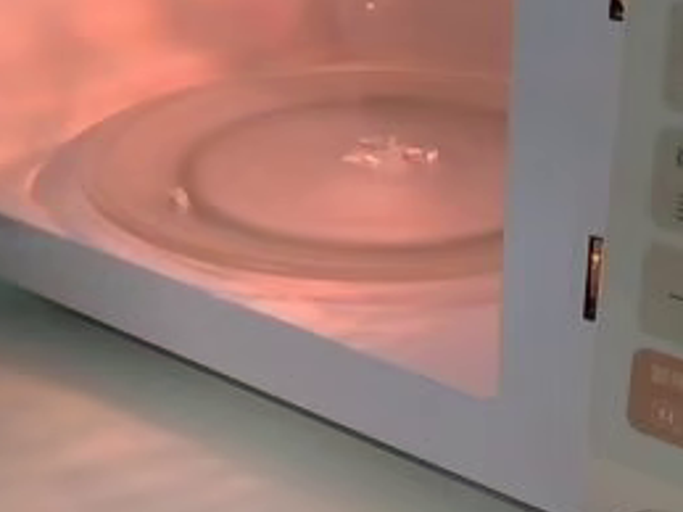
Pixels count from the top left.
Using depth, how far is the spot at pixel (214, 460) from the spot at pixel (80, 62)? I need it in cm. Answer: I get 25 cm.
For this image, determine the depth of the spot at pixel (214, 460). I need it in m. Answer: The depth is 0.37 m.
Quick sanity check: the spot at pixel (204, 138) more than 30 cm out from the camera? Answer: Yep
